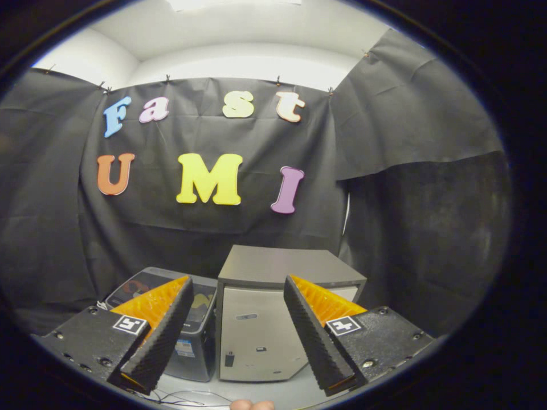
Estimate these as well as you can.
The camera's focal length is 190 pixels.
<question>Would you say the point at (345,247) is behind the grey box-like cabinet at (254,336), depth-wise, from the camera's view? (Y/N)</question>
<answer>Y.</answer>
<question>Could you check which is nearer to the camera, the point at (284,201) or the point at (228,299)?</question>
<answer>point at (228,299)</answer>
<question>how about the point at (299,134), is it farther than 1600mm from the camera
(Y/N)</question>
<answer>N.</answer>
<question>Distance of the point at (296,123) from camera < 550mm? (Y/N)</question>
<answer>N.</answer>
<question>distance the point at (345,247) and the grey box-like cabinet at (254,336)
Report lengths in mm. Leave out the unit.</question>
<answer>810</answer>
<question>Now find how far the point at (228,299) is from the point at (284,201). Report lengths in mm. Leave out the unit.</question>
<answer>762</answer>
